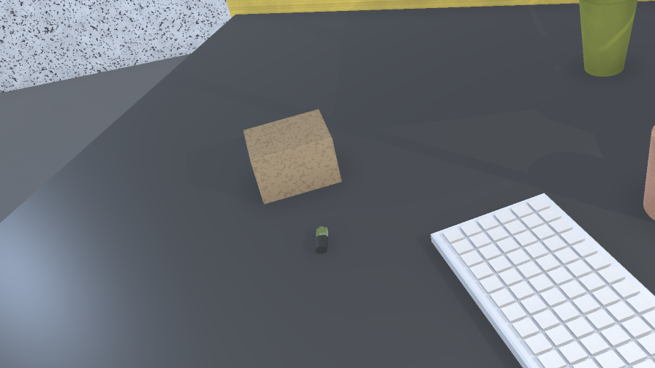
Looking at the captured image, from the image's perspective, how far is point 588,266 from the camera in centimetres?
58.1

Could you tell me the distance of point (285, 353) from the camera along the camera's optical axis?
0.59 metres

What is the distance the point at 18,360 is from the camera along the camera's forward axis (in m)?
0.65

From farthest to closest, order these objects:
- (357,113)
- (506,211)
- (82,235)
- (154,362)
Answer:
(357,113)
(82,235)
(506,211)
(154,362)

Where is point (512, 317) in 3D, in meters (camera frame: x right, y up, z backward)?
(0.157, -0.113, -0.552)

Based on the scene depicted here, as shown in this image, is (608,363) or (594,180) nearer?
(608,363)

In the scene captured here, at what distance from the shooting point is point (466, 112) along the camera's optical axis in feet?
2.82

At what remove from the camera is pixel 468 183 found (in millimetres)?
737

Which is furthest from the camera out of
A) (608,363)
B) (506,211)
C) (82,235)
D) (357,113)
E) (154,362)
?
(357,113)

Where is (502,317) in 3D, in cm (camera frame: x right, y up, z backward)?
(15.0, -11.4, -55.8)

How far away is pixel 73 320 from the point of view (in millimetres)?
679

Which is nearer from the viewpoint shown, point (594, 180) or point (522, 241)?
point (522, 241)

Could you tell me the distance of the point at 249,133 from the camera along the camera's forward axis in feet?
2.60

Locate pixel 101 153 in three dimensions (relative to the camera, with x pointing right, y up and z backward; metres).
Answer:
(-0.334, 0.045, -0.960)

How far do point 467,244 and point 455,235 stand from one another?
0.02 metres

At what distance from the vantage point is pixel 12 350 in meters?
0.66

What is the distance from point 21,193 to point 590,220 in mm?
2220

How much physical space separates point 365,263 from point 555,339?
8.14 inches

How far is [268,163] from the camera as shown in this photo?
750 mm

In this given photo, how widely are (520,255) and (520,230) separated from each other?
0.04m

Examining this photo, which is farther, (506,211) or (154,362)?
(506,211)

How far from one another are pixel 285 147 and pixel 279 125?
0.05 meters

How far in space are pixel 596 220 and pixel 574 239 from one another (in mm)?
56
